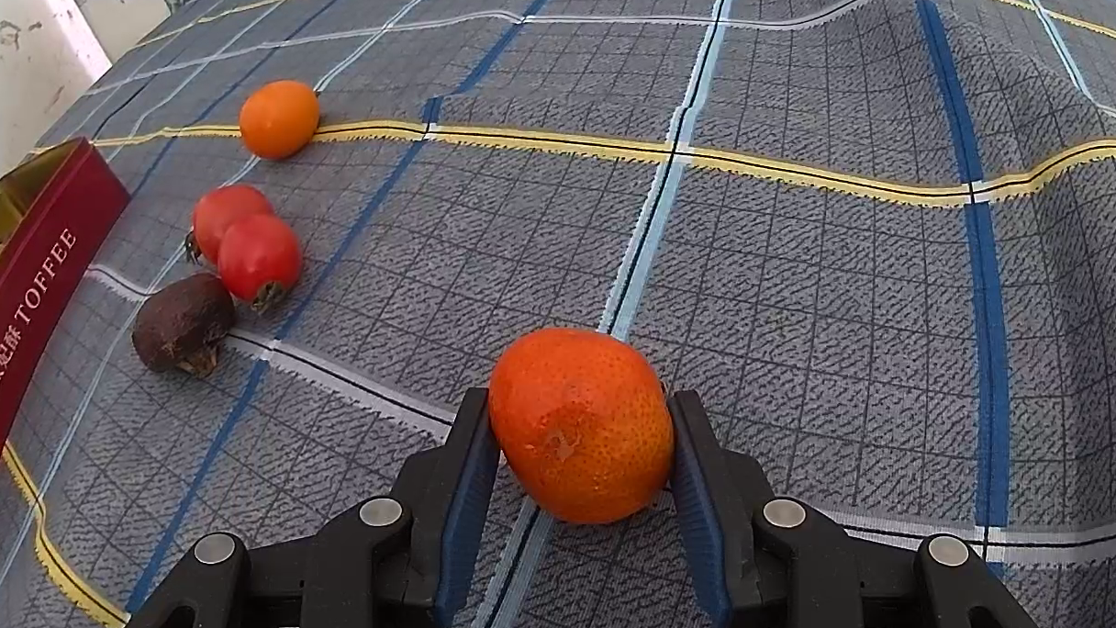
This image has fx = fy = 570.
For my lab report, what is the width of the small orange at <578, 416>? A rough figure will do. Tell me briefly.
Looks like 31 millimeters.
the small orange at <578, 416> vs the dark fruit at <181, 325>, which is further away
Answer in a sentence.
It would be the dark fruit.
